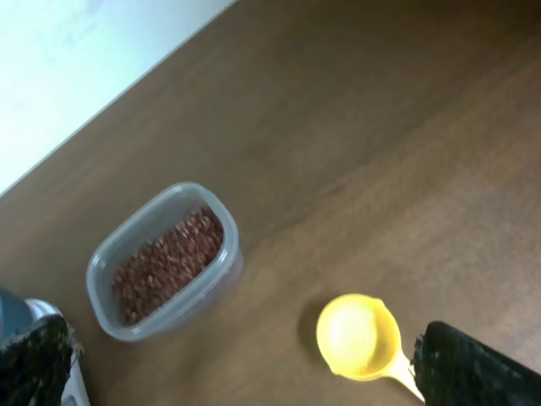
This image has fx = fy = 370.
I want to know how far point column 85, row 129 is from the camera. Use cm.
Approximately 61.9 cm
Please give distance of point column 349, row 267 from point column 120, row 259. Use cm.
Approximately 24.1 cm
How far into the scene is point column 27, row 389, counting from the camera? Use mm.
Approximately 76 mm
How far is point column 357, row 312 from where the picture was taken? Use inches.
Approximately 12.7 in
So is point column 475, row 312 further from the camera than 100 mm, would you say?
Yep
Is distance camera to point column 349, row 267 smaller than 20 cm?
Nope
